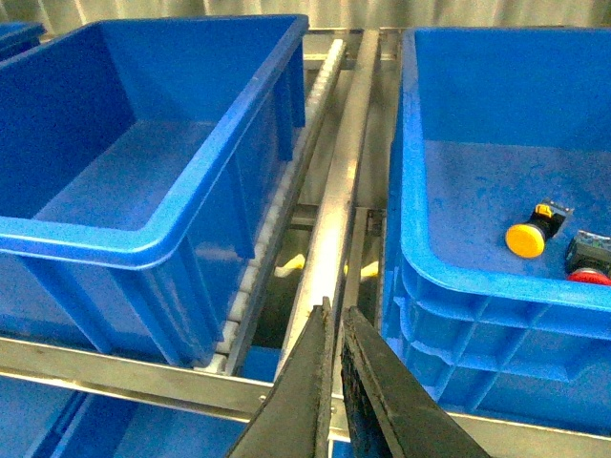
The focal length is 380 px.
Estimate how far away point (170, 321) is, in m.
0.275
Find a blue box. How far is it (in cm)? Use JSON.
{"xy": [145, 155], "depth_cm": 62.6}
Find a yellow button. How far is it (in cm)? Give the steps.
Location: (525, 240)
Edges: (525, 224), (525, 257)
Size in the image = 257 − 224 = 33 px
True size ≈ 3.6 cm
Depth = focal length × true size ÷ size in the image = 380 × 3.6 ÷ 33 = 41.5 cm
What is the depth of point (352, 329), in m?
0.087
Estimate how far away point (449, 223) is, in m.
0.461
